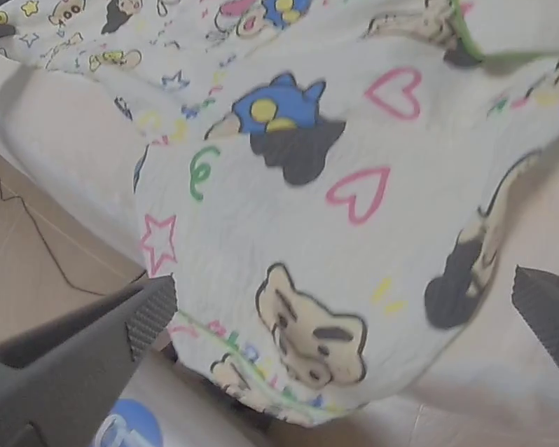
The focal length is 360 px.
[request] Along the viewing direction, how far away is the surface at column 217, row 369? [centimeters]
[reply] 17.3 centimetres from the camera.
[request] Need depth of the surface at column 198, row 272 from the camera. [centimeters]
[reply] 15.7 centimetres or so.
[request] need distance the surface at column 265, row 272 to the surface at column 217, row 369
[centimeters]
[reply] 6.6 centimetres or so.
